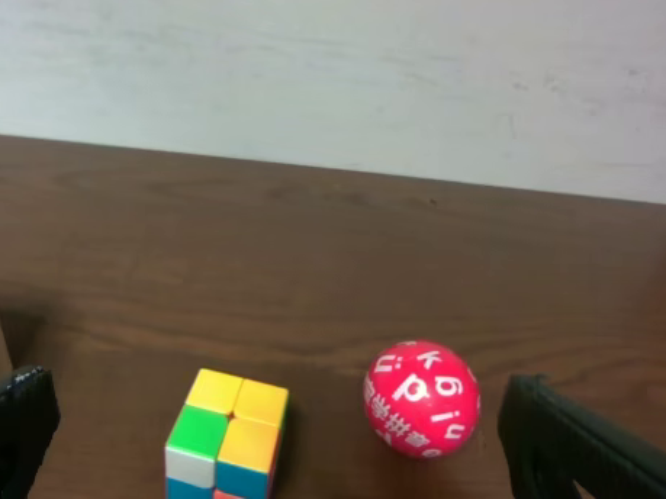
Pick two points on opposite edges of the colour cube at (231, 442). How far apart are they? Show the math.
Physical span ≈ 4.9 cm
Edges: (173, 431), (278, 452)
Apparent span = √((278 − 173)² + (452 − 431)²) = 107 px
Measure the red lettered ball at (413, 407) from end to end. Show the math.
Physical span ≈ 6.0 cm
Edges: (383, 438), (461, 360)
Apparent span = √((461 − 383)² + (438 − 360)²) = 110 px
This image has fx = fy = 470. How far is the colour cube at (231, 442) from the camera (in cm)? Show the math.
Distance = focal length × physical span / apparent span = 470 × 4.9 / 107 = 21.5 cm
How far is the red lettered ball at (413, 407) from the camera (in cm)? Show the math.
Distance = focal length × physical span / apparent span = 470 × 6.0 / 110 = 25.6 cm
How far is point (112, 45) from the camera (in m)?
0.549
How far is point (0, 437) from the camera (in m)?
0.078
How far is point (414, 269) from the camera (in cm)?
43.8
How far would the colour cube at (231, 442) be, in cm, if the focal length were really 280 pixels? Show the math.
Distance = focal length × physical span / apparent span = 280 × 4.9 / 107 = 12.8 cm
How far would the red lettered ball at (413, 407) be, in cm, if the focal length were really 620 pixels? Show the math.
Distance = focal length × physical span / apparent span = 620 × 6.0 / 110 = 33.8 cm
